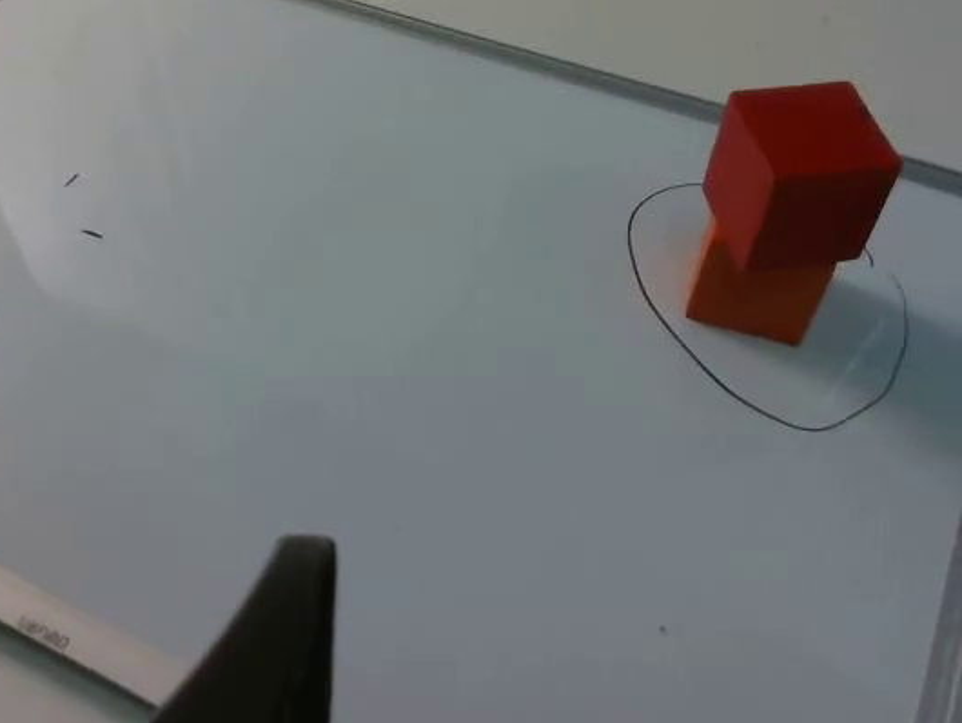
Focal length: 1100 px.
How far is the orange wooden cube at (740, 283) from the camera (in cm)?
43.7
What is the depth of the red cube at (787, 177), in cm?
42.8
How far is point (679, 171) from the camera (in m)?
0.554
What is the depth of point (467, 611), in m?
0.401
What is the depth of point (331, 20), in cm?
64.8
